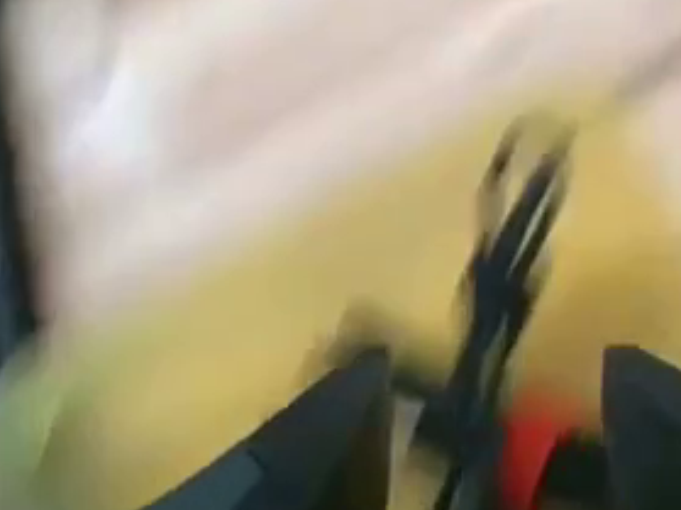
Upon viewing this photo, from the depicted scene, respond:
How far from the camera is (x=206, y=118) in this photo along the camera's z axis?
31.0 cm

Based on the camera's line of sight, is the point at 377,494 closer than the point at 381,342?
Yes

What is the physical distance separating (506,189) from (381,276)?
1.89 inches

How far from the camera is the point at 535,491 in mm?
181

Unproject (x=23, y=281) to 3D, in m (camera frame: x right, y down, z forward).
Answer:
(-0.120, 0.010, 0.317)

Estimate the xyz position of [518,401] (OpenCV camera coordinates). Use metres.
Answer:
(0.046, 0.037, 0.198)

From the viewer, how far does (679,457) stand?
0.078m

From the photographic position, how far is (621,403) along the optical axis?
95 millimetres

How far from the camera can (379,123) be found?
27.4cm

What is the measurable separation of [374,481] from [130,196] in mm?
245

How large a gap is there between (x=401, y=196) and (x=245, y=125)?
0.243 ft

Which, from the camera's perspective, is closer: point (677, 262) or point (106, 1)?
point (677, 262)

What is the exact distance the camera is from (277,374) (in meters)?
0.255

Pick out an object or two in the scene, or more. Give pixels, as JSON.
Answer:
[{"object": "black cables", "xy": [486, 325]}]

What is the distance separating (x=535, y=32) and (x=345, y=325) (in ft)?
0.379

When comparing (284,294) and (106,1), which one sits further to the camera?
(106,1)

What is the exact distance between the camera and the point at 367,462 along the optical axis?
0.278ft

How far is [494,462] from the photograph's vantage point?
0.614 ft
